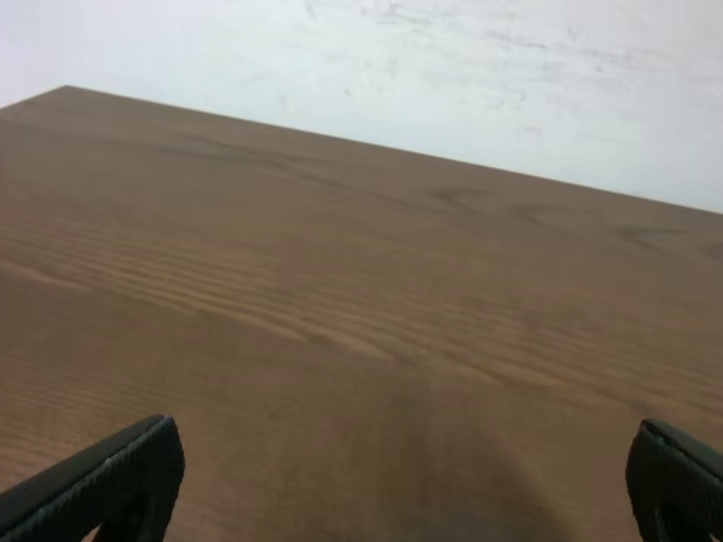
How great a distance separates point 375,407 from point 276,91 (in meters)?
0.485

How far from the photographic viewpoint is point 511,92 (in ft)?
1.872

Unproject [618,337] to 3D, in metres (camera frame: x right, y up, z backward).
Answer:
(0.199, -0.052, -0.364)

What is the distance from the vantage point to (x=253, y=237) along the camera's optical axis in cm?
43.7

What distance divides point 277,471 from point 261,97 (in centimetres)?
52.5

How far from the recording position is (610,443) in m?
0.286

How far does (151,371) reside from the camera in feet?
1.014

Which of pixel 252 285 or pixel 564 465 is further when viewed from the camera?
pixel 252 285

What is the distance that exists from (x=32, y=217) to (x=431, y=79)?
43.7 cm

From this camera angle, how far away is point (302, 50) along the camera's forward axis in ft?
2.005

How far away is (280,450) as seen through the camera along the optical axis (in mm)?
271

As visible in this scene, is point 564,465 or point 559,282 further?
point 559,282

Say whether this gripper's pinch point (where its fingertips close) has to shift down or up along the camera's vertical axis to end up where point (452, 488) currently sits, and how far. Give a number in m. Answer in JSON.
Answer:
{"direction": "down", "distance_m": 0.083}

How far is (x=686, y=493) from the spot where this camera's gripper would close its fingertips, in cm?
5.0

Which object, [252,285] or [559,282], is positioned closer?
[252,285]

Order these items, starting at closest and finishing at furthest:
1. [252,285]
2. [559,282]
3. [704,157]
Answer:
1. [252,285]
2. [559,282]
3. [704,157]

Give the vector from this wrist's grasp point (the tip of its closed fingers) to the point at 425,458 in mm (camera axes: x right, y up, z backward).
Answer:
(29, -71, -177)

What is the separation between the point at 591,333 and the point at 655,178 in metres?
0.325

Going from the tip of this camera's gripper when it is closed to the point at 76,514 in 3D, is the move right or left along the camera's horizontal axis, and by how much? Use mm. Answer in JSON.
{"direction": "left", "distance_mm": 46}

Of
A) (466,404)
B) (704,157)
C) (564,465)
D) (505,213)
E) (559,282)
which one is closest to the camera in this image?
(564,465)

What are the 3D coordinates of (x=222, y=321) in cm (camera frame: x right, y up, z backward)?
(-9.6, -3.5, -34.9)

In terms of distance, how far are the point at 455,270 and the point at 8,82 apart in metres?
0.717

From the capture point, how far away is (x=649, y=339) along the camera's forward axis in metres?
0.365

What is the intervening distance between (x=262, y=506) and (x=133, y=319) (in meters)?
0.167

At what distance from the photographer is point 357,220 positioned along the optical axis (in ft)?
1.553

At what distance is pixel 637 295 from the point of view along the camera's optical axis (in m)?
0.410

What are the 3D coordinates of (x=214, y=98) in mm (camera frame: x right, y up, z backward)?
(-196, 232, -673)
